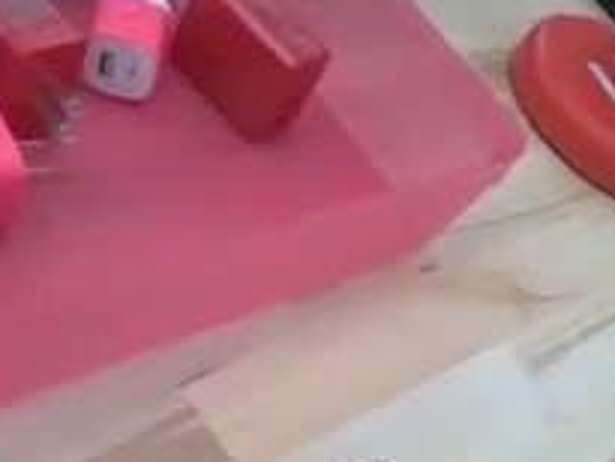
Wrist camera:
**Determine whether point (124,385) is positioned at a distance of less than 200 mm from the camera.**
No

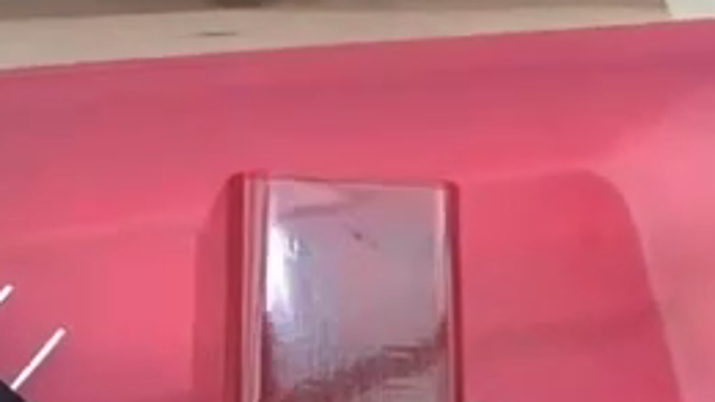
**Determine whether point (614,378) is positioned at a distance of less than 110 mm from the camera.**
No

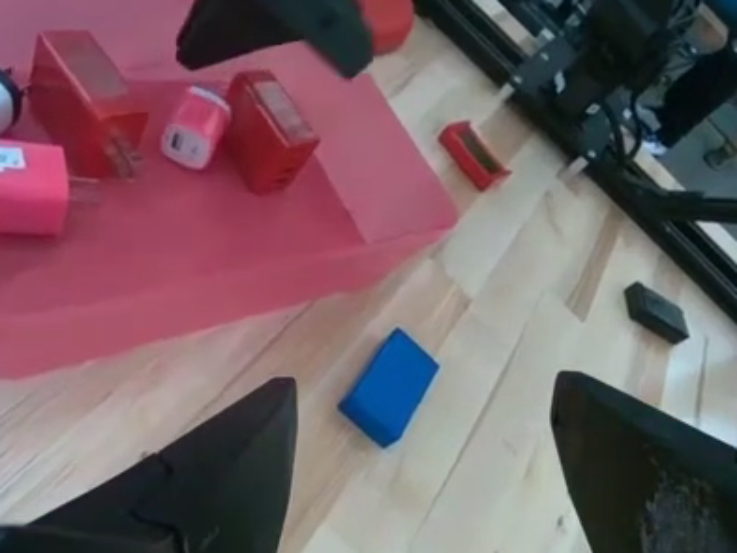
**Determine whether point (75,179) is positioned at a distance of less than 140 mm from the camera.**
No

